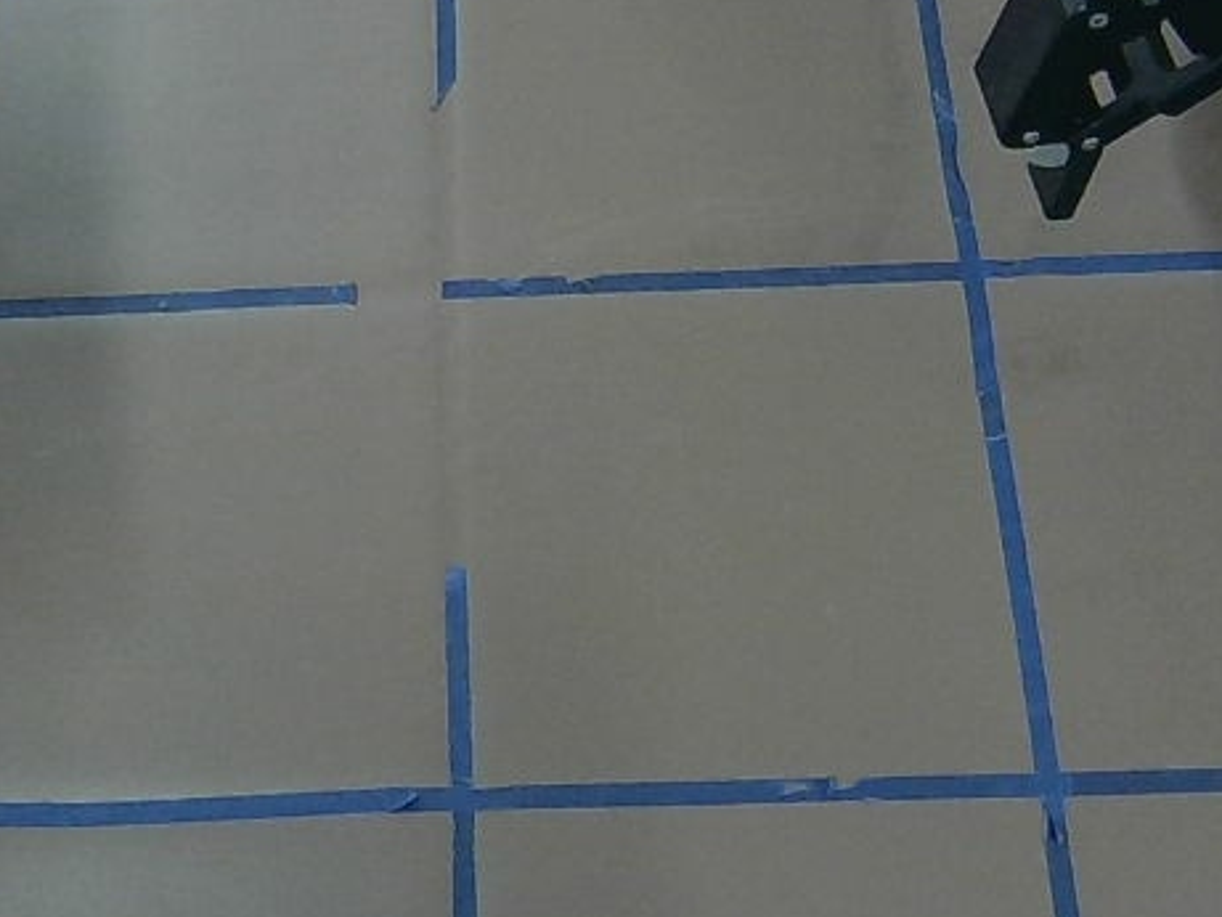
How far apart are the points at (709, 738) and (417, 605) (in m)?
0.139
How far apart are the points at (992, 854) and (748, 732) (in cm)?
11.0
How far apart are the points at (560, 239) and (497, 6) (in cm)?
13.7
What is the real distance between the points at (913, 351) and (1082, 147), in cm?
35.6
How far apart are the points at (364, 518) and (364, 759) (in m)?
0.108
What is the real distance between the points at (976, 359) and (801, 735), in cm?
19.7
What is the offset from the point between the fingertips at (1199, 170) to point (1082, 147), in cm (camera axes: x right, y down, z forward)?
-4.8, -0.4, -3.7
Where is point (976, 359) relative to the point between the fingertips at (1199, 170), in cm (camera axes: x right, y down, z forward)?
2.7, 6.3, 30.6
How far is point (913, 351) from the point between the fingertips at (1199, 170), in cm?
31.6
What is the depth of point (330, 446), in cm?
85.9
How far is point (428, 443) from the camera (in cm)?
85.5
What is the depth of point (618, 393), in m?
0.859
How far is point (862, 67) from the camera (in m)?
0.922
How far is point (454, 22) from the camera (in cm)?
94.7
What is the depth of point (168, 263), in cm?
89.9
